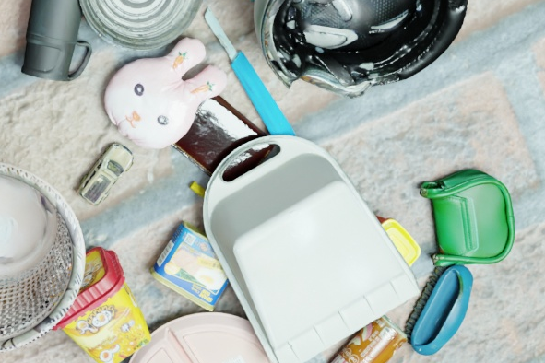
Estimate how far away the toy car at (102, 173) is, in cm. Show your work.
Edge pixels: (126, 146), (84, 200)
True size parallel to the image plane: about 9.1 cm
Size in the image = sqrt((126 - 84)^2 + (200 - 146)^2) = 68 px
Focal length: about 850 px
Depth = focal length * true size / size in the image = 850 * 9.1 / 68 = 113.8 cm
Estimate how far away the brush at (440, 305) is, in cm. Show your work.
Edge pixels: (468, 269), (417, 352)
True size parallel to the image plane: about 14.1 cm
Size in the image = sqrt((468 - 417)^2 + (352 - 269)^2) = 97 px
Depth = focal length * true size / size in the image = 850 * 14.1 / 97 = 123.6 cm
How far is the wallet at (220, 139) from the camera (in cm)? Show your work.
Edge pixels: (240, 112), (196, 165)
True size parallel to the image plane: about 9.4 cm
Size in the image = sqrt((240 - 196)^2 + (165 - 112)^2) = 69 px
Depth = focal length * true size / size in the image = 850 * 9.4 / 69 = 115.8 cm
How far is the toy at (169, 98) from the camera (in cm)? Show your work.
Edge pixels: (110, 120), (205, 48)
True size parallel to the image plane: about 15.8 cm
Size in the image = sqrt((205 - 110)^2 + (120 - 48)^2) = 119 px
Depth = focal length * true size / size in the image = 850 * 15.8 / 119 = 112.9 cm
